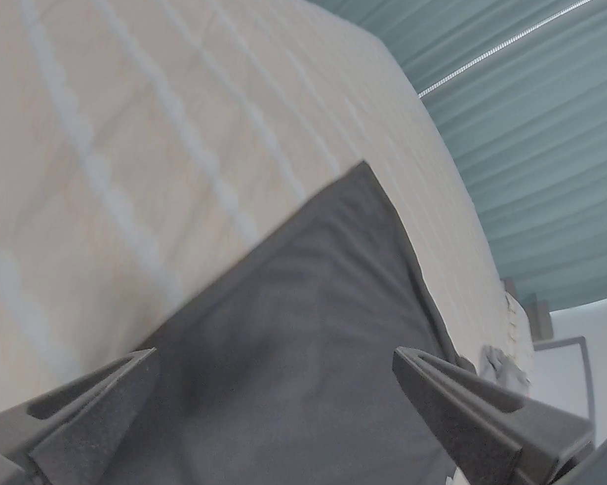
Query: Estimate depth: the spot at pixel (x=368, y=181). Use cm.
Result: 33.4
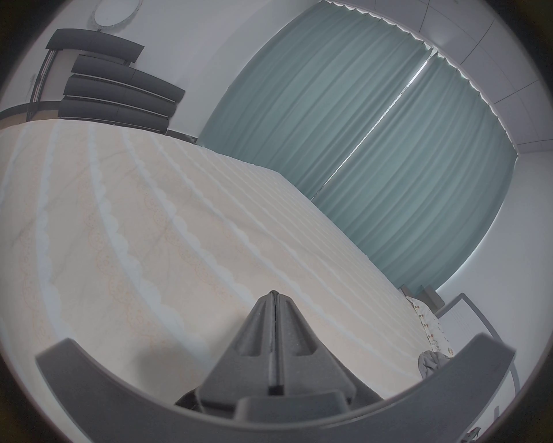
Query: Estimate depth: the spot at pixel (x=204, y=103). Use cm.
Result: 139.8
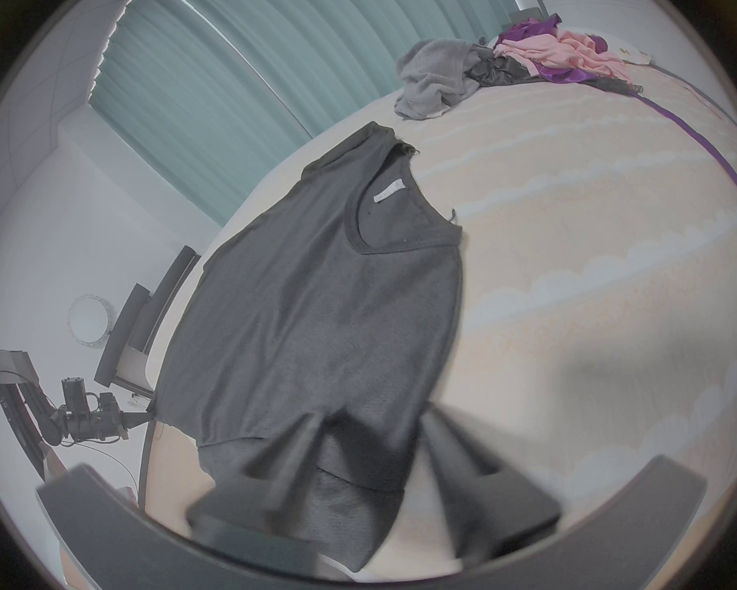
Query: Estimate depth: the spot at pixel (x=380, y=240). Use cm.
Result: 15.4
